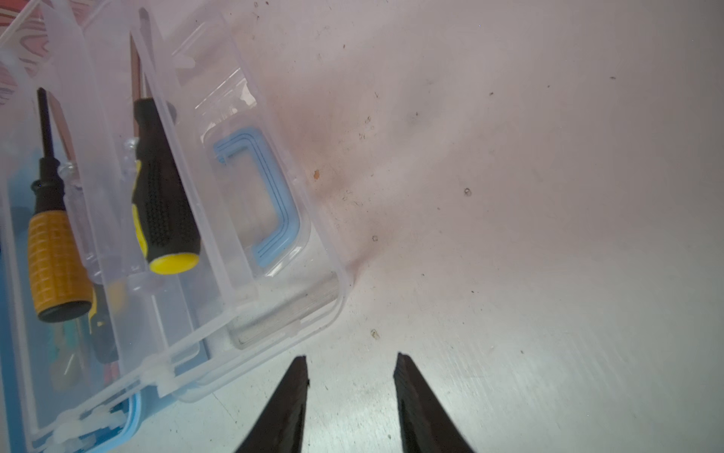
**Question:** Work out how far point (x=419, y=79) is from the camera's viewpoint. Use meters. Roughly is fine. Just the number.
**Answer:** 0.21

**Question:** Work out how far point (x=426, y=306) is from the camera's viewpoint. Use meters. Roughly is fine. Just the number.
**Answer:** 0.19

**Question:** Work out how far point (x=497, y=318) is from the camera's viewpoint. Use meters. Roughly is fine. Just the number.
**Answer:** 0.18

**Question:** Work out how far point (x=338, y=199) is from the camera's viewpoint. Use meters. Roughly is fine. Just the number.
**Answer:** 0.22

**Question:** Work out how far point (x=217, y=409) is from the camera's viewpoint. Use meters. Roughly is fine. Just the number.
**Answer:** 0.24

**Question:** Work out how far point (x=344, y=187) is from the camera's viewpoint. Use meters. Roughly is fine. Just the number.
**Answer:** 0.22

